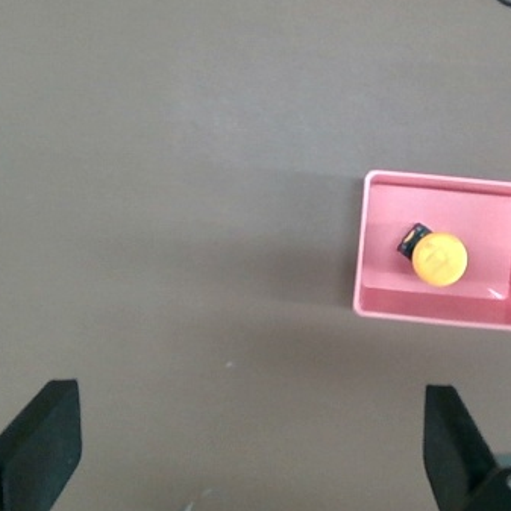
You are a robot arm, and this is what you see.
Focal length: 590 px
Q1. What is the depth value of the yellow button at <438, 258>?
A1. About 41.5 centimetres from the camera.

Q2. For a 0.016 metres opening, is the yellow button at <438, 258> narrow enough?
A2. nope

